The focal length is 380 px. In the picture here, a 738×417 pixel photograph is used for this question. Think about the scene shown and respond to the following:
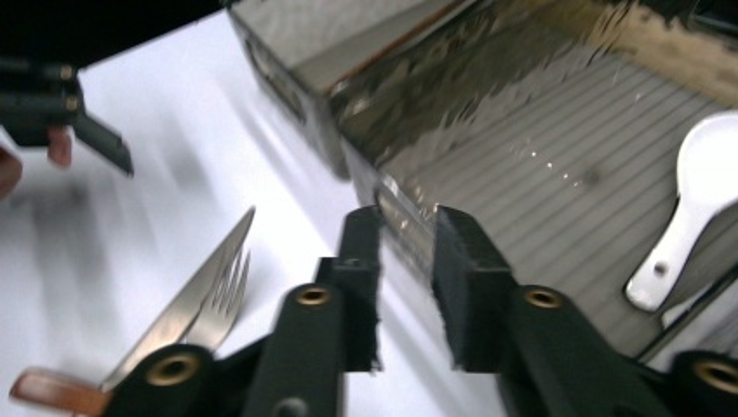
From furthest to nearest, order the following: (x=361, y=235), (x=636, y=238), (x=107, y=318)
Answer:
1. (x=107, y=318)
2. (x=636, y=238)
3. (x=361, y=235)

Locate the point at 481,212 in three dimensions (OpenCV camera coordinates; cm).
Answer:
(6.8, 0.3, 23.1)

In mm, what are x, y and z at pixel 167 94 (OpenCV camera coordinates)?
(-190, -108, 356)

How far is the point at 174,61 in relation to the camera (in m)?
0.387

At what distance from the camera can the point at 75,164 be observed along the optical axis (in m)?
0.317

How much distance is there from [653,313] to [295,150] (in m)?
0.242

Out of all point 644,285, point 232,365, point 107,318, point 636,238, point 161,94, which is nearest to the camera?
point 232,365

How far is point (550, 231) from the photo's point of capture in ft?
0.712

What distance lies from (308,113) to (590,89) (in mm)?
209

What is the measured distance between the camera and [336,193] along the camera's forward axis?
0.258 meters

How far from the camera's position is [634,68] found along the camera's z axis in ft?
0.932

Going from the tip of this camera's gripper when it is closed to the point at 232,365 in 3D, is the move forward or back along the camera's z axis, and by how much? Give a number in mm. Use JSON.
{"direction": "back", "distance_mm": 50}

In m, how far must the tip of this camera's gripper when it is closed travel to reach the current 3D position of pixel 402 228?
0.069

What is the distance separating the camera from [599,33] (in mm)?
273

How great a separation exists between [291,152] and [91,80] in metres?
0.264

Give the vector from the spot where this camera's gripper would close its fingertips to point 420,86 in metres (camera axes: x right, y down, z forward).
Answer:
(0.019, -0.073, 0.092)

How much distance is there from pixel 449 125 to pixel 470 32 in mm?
57

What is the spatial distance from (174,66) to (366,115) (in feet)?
0.937

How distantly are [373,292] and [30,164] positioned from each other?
39.3 cm

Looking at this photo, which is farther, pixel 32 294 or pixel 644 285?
pixel 32 294

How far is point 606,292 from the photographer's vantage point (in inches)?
7.61

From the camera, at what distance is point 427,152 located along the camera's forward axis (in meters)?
0.251

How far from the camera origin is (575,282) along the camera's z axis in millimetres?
198

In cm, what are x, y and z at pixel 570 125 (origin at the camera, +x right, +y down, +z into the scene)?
(13.9, -5.7, 26.1)

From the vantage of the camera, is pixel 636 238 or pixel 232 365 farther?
pixel 636 238

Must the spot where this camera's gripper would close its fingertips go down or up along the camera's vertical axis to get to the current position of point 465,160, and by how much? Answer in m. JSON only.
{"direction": "up", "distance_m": 0.039}

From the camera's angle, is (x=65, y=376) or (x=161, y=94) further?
(x=161, y=94)
